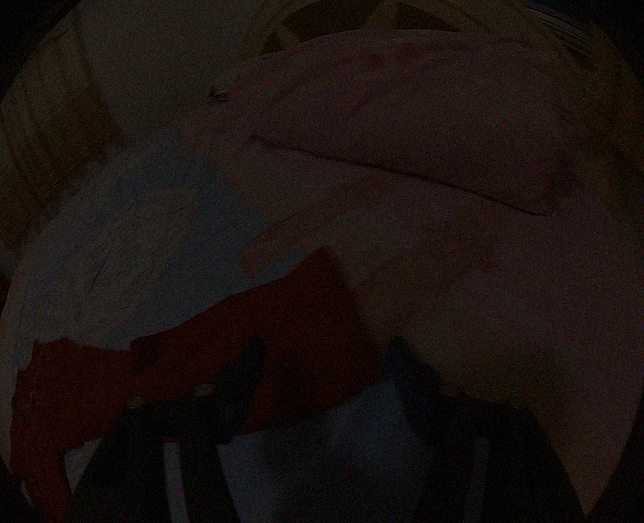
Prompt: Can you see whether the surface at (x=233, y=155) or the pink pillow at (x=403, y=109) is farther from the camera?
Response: surface at (x=233, y=155)

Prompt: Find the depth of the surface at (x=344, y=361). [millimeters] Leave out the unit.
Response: 126

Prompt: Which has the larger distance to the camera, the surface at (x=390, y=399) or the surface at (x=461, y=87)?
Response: surface at (x=461, y=87)

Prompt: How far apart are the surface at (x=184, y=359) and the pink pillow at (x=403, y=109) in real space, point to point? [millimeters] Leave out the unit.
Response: 296

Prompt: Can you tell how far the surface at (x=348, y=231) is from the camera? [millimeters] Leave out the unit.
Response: 210

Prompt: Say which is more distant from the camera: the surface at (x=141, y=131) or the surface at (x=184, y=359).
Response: surface at (x=141, y=131)

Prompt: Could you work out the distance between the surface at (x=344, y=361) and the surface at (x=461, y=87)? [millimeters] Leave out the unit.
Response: 275

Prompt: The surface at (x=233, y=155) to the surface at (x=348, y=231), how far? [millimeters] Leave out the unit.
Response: 319

